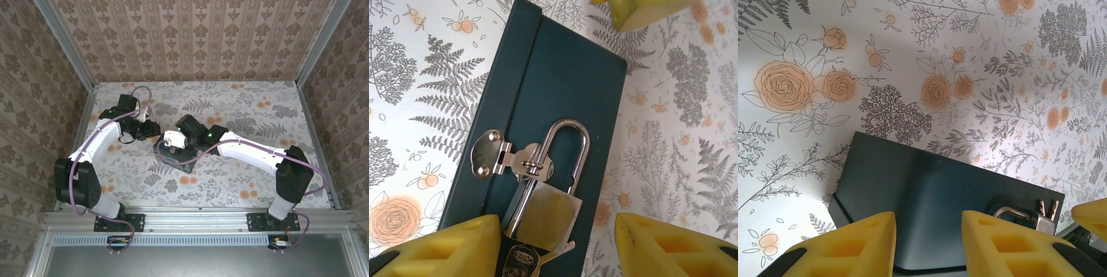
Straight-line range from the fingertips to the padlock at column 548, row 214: 0.015 meters.
